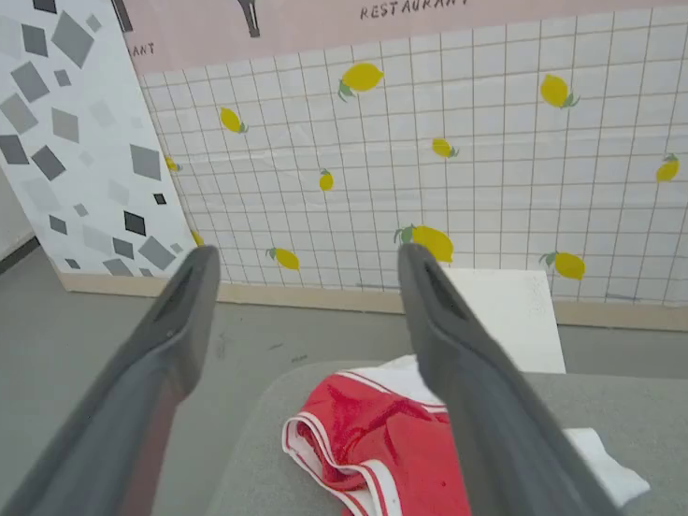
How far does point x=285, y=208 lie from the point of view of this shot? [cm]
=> 100.1
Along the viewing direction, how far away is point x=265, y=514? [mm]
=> 407
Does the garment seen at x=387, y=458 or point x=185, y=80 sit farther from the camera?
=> point x=185, y=80
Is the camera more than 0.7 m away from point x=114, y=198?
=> yes
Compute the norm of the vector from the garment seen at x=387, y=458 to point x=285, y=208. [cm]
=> 71.6
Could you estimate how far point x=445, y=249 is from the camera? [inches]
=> 38.5
